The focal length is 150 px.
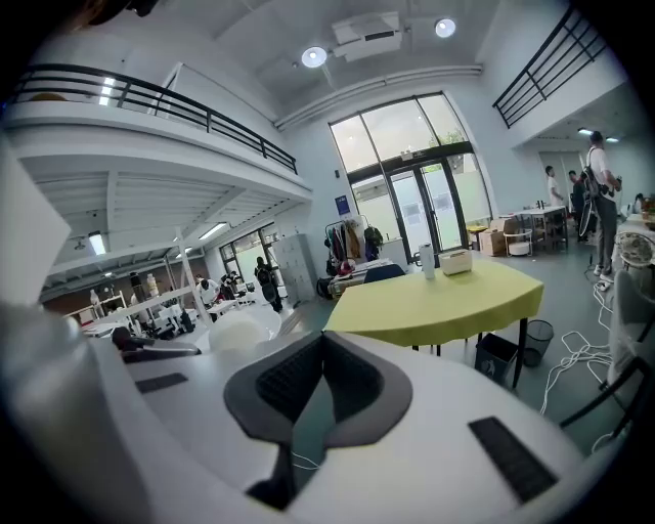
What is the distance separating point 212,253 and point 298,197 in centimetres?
457.9

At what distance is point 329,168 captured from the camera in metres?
3.71

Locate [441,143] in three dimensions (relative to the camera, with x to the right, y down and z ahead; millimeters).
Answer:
(2921, -2900, 2828)

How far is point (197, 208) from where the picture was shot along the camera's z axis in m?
2.56

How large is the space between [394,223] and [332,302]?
8.093 feet

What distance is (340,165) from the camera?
11.857 ft

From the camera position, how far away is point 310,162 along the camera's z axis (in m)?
3.83

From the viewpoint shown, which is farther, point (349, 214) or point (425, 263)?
point (349, 214)

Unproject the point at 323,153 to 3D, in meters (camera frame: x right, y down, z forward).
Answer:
(-0.056, -2.823, 3.678)

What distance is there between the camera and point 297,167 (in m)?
3.97

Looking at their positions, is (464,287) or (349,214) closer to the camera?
(464,287)

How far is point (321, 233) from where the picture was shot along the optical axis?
409.6 cm

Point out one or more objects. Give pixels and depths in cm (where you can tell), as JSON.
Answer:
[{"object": "table", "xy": [440, 292], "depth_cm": 73.5}, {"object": "plate", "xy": [237, 329]}]

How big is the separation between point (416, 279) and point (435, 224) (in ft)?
10.68

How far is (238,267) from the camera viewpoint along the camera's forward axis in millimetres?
5504

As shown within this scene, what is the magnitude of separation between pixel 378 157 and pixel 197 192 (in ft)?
13.36

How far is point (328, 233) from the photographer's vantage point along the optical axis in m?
3.73

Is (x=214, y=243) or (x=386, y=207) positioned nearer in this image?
(x=386, y=207)
